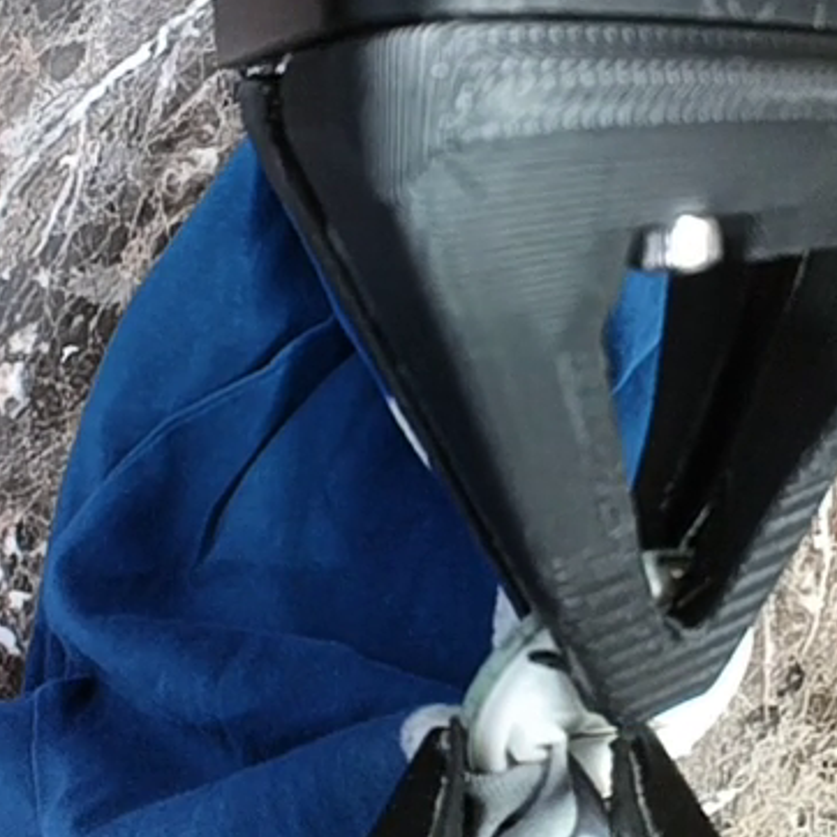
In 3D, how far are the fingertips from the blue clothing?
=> approx 0.115 meters
